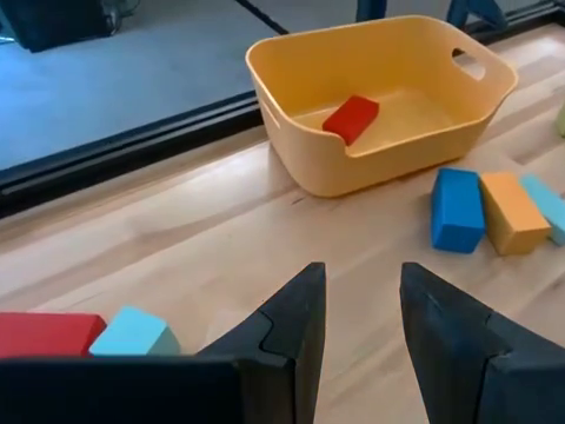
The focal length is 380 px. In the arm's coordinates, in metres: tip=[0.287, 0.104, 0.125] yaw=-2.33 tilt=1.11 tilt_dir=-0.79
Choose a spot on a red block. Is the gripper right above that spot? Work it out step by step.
Red block: pixel (351, 118)
Where the gripper would land: (339, 422)
Offset right in the picture ≈ 0.014 m
Offset up in the picture ≈ 0.259 m
Picture right, in the arm's axes = (cos(yaw), sin(yaw)) = (cos(-2.33), sin(-2.33)) = (-0.688, -0.725)
Picture up, in the arm's axes = (-sin(yaw), cos(yaw)) = (0.725, -0.688)
Move = offset right × picture right + offset up × picture up = 0.014 × (-0.688, -0.725) + 0.259 × (0.725, -0.688) = (0.178, -0.188) m
Goal = tip + move = (0.287, 0.104) + (0.178, -0.188) = (0.465, -0.084) m
Length of the move = √(0.178² + (-0.188)²) = 0.259 m
Lined up (within 0.02 m)? 0.259 ≥ 0.02, so no
